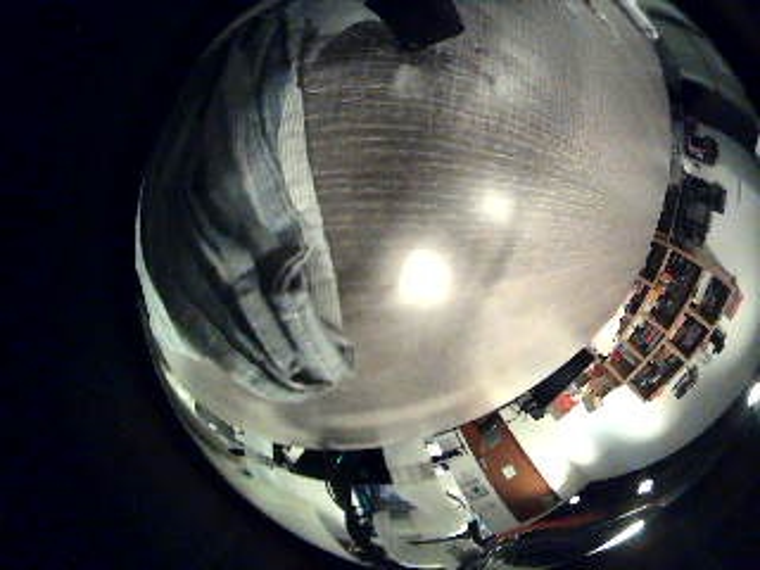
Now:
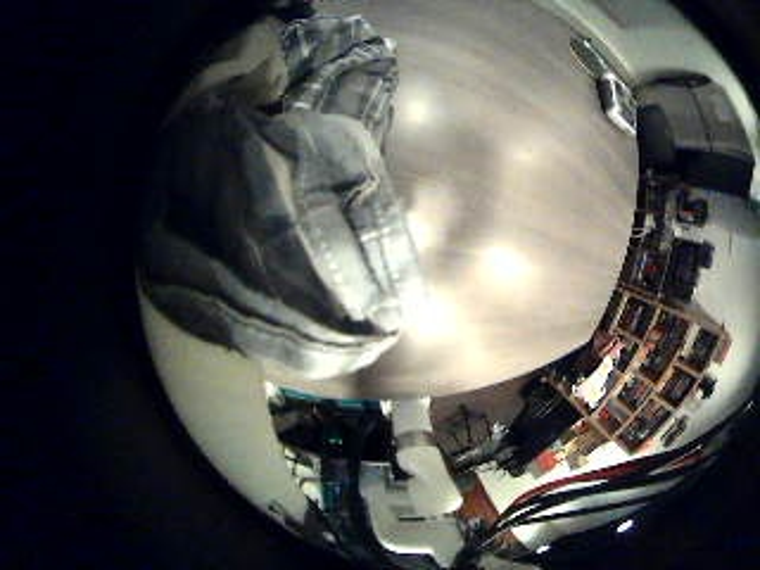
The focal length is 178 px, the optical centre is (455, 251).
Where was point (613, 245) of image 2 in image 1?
[661, 189]
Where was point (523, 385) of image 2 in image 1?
hidden
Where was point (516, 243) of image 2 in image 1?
[504, 223]
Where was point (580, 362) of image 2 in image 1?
hidden
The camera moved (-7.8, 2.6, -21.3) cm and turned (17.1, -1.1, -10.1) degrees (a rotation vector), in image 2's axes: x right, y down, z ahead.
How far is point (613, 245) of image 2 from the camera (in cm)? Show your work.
Same point in image 1: (661, 189)
Lens distortion: too large to triangulate
Estimated depth ~ 40.0 cm
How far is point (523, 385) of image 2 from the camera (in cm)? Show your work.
Same point in image 1: hidden, so can't triangulate
Estimated depth ~ 172.3 cm
